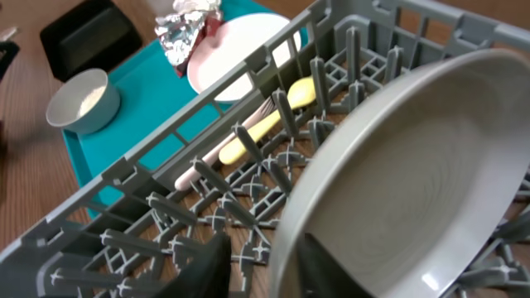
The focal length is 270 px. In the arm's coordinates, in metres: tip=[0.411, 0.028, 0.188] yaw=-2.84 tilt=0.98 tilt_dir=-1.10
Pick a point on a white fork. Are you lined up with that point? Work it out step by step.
White fork: at (183, 185)
Going straight down, the gripper lands at: (313, 282)
Offset right in the image ≈ -0.141 m
Offset up in the image ≈ 0.103 m
Image right, in the arm's axes = (cos(yaw), sin(yaw)) = (cos(-2.84), sin(-2.84)) = (-0.955, -0.297)
Image up, in the arm's axes = (-sin(yaw), cos(yaw)) = (0.297, -0.955)
Move = offset right × image right + offset up × image up = -0.141 × (-0.955, -0.297) + 0.103 × (0.297, -0.955) = (0.165, -0.056) m
Target = tip + move = (0.411, 0.028) + (0.165, -0.056) = (0.576, -0.028) m
Distance to move = √(0.165² + (-0.056)²) = 0.174 m
Lined up (within 0.02 m)? 0.174 ≥ 0.02, so no
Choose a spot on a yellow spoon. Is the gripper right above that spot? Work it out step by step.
Yellow spoon: at (301, 95)
Going straight down, the gripper lands at: (313, 282)
Offset right in the image ≈ 0.007 m (measured in the arm's xy plane; from this camera angle, the point appears left of the landing spot)
Offset up in the image ≈ 0.194 m
Image right, in the arm's axes = (cos(yaw), sin(yaw)) = (cos(-2.84), sin(-2.84)) = (-0.955, -0.297)
Image up, in the arm's axes = (-sin(yaw), cos(yaw)) = (0.297, -0.955)
Move = offset right × image right + offset up × image up = 0.007 × (-0.955, -0.297) + 0.194 × (0.297, -0.955) = (0.051, -0.187) m
Target = tip + move = (0.411, 0.028) + (0.051, -0.187) = (0.462, -0.159) m
Distance to move = √(0.051² + (-0.187)²) = 0.194 m
Lined up (within 0.02 m)? 0.194 ≥ 0.02, so no
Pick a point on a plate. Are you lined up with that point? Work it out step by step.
Plate: at (243, 33)
Going straight down, the gripper lands at: (313, 282)
Offset right in the image ≈ -0.083 m
Offset up in the image ≈ 0.385 m
Image right, in the arm's axes = (cos(yaw), sin(yaw)) = (cos(-2.84), sin(-2.84)) = (-0.955, -0.297)
Image up, in the arm's axes = (-sin(yaw), cos(yaw)) = (0.297, -0.955)
Move = offset right × image right + offset up × image up = -0.083 × (-0.955, -0.297) + 0.385 × (0.297, -0.955) = (0.194, -0.343) m
Target = tip + move = (0.411, 0.028) + (0.194, -0.343) = (0.605, -0.315) m
Distance to move = √(0.194² + (-0.343)²) = 0.394 m
Lined up (within 0.02 m)? 0.394 ≥ 0.02, so no
